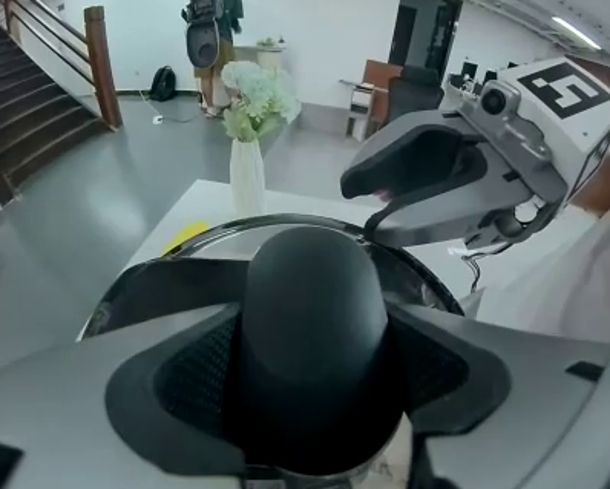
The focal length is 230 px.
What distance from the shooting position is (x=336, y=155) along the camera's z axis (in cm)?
230.5

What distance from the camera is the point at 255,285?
10.5cm

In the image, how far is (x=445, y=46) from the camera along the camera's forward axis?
10.962 ft

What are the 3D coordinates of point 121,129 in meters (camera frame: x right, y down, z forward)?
(-2.019, -1.139, 1.923)

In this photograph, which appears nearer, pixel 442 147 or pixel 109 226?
pixel 442 147

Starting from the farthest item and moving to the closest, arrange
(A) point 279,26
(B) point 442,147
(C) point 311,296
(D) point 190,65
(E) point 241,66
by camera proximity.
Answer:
1. (D) point 190,65
2. (A) point 279,26
3. (E) point 241,66
4. (B) point 442,147
5. (C) point 311,296

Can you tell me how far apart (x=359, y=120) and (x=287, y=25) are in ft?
4.786

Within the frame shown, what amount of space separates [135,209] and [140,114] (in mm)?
1845

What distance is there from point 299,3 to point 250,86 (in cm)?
284.0

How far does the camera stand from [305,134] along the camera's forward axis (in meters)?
2.531

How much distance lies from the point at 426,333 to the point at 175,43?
3792 mm

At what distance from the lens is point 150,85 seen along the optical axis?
256.6cm

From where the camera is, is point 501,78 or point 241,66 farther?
point 241,66

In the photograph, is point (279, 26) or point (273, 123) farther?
point (279, 26)

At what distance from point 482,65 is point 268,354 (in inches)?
238.23

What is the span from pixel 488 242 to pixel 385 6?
306.3 cm

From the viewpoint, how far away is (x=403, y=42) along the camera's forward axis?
3.513 meters

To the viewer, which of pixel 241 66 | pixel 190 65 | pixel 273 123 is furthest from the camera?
pixel 190 65

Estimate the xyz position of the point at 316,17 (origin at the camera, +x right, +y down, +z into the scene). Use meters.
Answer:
(0.120, -2.531, 1.824)

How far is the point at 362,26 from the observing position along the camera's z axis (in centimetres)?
184.6

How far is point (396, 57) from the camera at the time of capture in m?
3.774

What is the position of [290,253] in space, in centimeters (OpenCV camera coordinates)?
(-0.7, 0.4, 11.1)

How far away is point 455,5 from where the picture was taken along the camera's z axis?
257.9 cm
